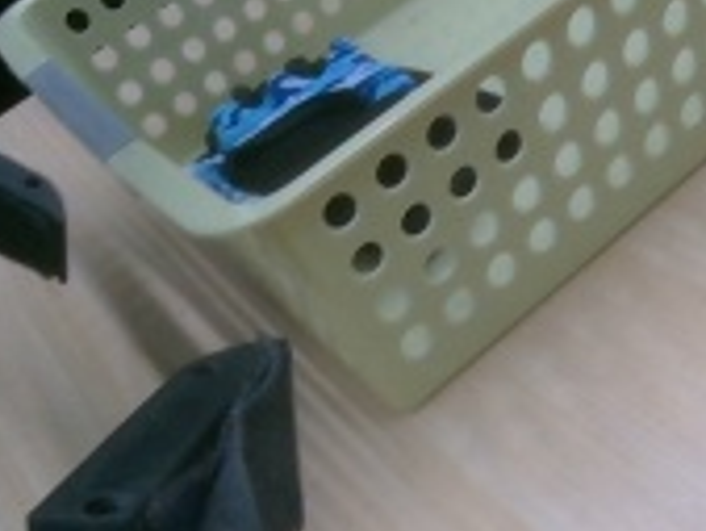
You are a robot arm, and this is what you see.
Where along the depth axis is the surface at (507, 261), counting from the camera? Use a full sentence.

From the viewpoint of this photo, the surface at (507, 261) is 9.5 in away.

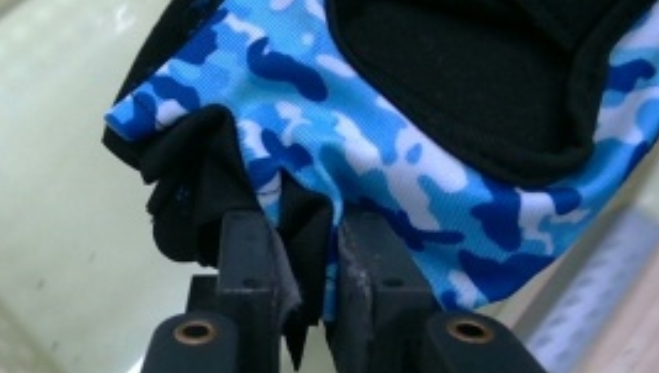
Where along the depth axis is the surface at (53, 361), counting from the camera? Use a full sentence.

From the viewpoint of this photo, the surface at (53, 361) is 7.3 in away.

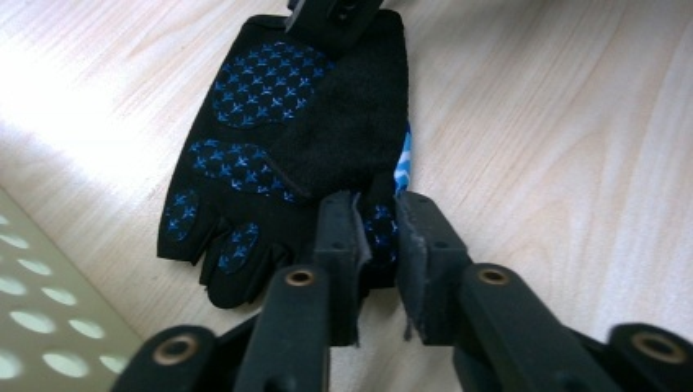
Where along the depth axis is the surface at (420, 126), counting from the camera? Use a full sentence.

From the viewpoint of this photo, the surface at (420, 126) is 5.1 in away.

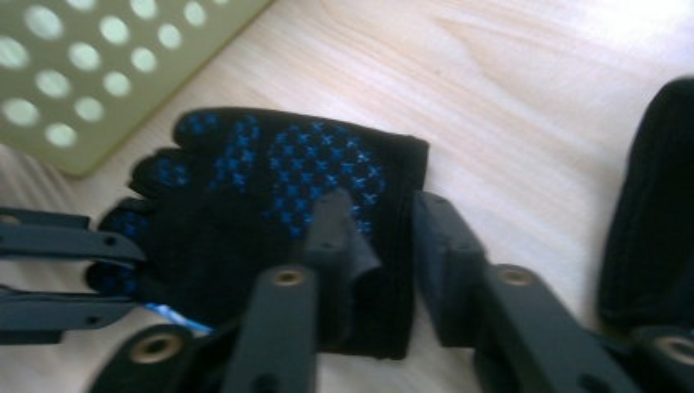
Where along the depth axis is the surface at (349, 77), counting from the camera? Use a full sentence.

From the viewpoint of this photo, the surface at (349, 77) is 6.0 in away.

